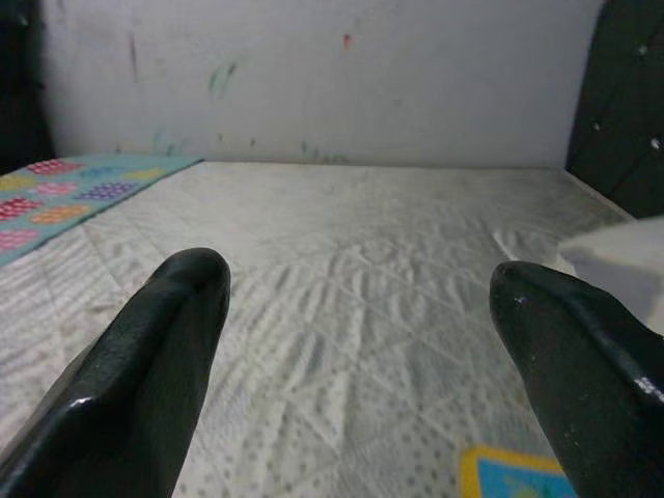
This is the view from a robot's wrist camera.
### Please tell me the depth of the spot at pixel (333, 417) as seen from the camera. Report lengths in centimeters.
44.3cm.

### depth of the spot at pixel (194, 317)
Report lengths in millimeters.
80mm.

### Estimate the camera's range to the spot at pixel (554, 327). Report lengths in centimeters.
7.6cm.

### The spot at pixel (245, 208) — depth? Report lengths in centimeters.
104.9cm.

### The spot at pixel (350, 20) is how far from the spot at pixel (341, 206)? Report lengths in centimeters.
64.0cm.

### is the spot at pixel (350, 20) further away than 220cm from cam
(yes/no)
No.

